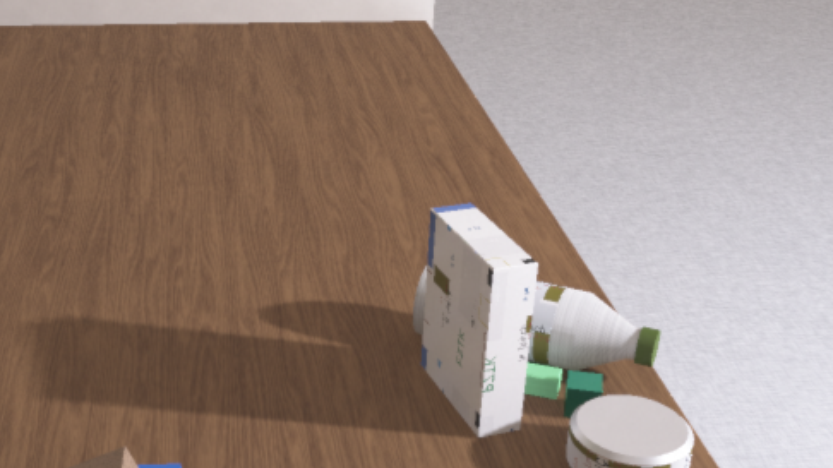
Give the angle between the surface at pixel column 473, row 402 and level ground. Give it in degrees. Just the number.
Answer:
89
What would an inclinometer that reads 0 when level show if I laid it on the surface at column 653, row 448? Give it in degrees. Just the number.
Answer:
1
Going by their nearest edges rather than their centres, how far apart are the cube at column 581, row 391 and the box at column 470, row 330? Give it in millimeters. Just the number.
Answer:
40
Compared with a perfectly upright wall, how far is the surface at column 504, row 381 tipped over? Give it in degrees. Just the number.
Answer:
0
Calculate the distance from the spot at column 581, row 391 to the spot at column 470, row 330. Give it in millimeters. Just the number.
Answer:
102
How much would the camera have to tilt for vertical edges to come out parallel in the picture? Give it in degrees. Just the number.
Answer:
25
